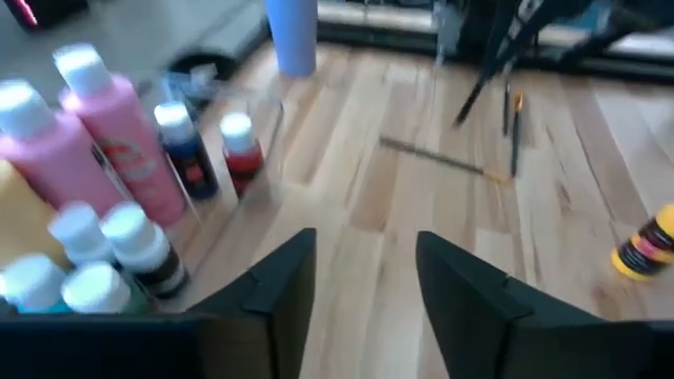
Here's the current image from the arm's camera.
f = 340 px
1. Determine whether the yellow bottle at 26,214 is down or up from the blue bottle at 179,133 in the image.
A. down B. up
A
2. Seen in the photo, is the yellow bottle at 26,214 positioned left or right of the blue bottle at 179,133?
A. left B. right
A
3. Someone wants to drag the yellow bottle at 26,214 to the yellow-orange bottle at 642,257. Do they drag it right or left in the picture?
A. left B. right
B
